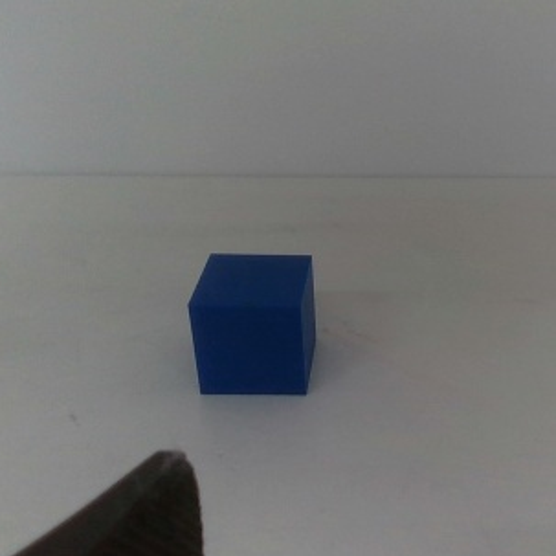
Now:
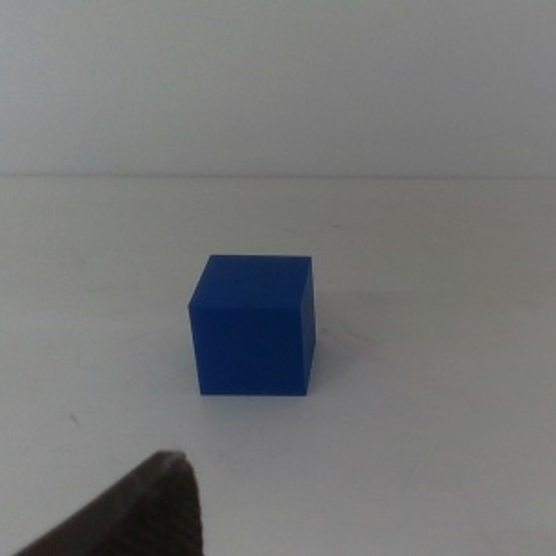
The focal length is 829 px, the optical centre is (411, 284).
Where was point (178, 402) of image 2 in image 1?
[179, 402]
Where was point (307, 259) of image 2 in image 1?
[307, 258]
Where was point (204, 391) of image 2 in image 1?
[204, 391]
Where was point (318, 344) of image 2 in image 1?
[318, 343]
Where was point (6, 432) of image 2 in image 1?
[5, 431]
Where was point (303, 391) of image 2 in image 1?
[304, 391]
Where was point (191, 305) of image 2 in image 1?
[191, 304]
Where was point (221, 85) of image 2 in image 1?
[221, 84]
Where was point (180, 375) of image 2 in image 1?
[180, 374]
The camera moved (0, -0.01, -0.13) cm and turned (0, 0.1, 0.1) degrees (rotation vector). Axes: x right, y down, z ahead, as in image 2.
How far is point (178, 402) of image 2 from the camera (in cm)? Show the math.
Same point in image 1: (179, 402)
Lens distortion: small
Without the rotation = (179, 402) rotated by (0, -0.1, -0.1) degrees = (178, 402)
Shift in x = 178 - 178 = 0 px, too small to triangulate
Depth ≈ 40.3 cm
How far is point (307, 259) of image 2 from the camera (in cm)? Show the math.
Same point in image 1: (307, 258)
Lens distortion: small
Without the rotation = (307, 258) rotated by (0, -0.1, -0.1) degrees = (305, 258)
Shift in x = 305 - 307 = -2 px, too small to triangulate
Depth ≈ 42.2 cm
